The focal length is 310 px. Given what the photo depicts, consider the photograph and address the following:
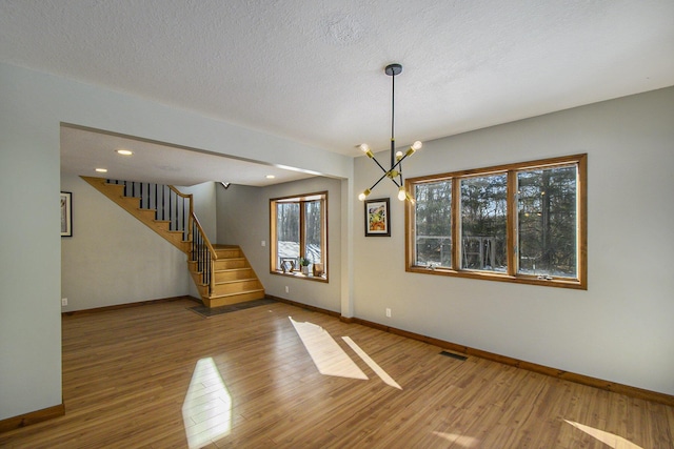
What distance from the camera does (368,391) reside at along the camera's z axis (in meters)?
2.88

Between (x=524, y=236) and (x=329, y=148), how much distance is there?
2.71 meters

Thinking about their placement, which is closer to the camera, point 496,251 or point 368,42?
point 368,42

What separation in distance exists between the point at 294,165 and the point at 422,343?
2893 mm

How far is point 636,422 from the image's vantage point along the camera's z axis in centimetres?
240

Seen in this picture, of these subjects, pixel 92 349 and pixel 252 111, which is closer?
pixel 252 111

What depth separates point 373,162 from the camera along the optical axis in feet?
15.5

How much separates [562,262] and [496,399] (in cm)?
153

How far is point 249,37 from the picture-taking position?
6.19 feet

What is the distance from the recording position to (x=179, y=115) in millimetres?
3033

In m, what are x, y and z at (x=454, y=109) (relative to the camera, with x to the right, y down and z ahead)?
(1.16, -1.13, 3.06)

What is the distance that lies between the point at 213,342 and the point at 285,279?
229cm

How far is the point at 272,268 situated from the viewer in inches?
263

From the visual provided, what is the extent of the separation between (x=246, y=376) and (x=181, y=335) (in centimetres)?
185

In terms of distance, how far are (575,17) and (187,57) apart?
238 cm

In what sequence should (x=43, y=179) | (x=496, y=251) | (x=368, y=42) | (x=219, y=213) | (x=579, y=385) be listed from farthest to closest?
1. (x=219, y=213)
2. (x=496, y=251)
3. (x=579, y=385)
4. (x=43, y=179)
5. (x=368, y=42)

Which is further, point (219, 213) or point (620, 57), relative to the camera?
point (219, 213)

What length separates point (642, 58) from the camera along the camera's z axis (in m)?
2.17

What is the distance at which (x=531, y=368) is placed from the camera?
3271 millimetres

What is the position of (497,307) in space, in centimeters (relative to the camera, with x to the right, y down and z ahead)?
(182, 94, 352)

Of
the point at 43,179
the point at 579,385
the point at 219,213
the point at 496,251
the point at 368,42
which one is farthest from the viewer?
the point at 219,213

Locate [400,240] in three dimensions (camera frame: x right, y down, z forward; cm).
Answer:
(91, 22, 441)

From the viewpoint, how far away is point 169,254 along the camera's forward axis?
694cm
